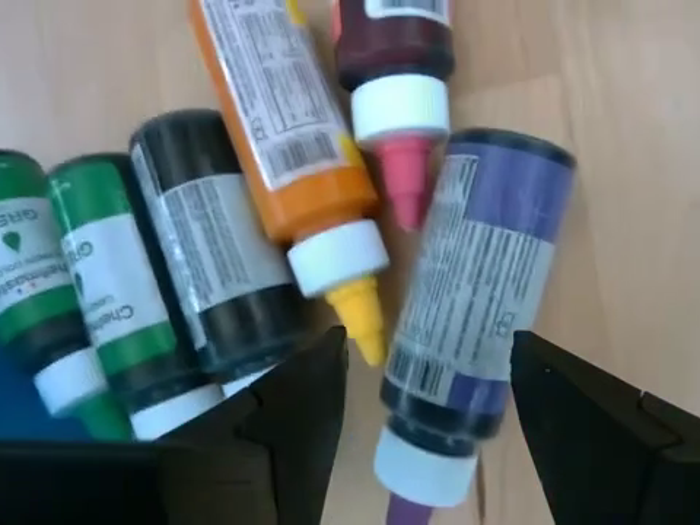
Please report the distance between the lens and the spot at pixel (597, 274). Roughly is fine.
approximately 14 cm
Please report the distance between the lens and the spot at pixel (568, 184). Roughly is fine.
approximately 12 cm
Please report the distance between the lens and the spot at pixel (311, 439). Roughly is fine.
approximately 7 cm
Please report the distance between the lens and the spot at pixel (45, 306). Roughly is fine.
approximately 16 cm
